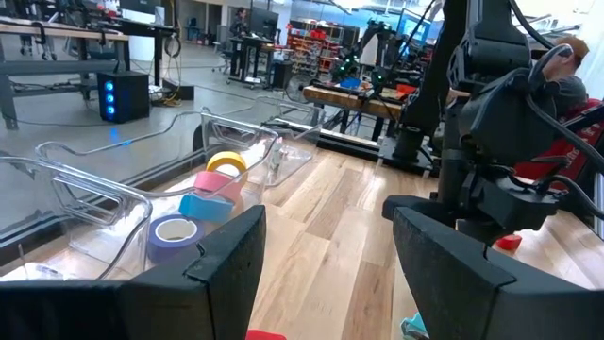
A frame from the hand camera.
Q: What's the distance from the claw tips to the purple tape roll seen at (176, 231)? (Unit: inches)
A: roughly 10.8 in
